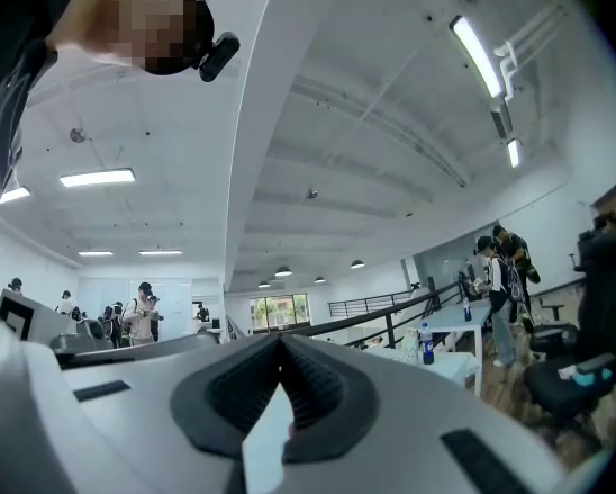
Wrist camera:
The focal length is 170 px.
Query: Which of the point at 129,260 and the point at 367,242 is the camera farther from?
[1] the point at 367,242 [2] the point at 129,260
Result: 1
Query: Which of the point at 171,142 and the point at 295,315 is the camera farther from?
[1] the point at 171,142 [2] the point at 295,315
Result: 2
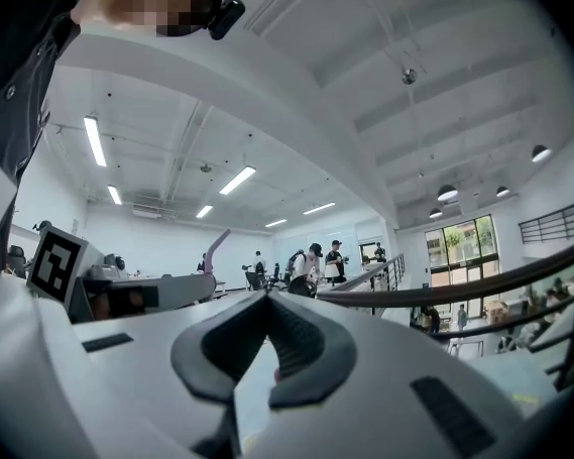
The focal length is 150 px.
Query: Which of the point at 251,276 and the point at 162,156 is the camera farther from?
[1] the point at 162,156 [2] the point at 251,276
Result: 2
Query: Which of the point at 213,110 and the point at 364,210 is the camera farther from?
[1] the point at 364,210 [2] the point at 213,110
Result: 1
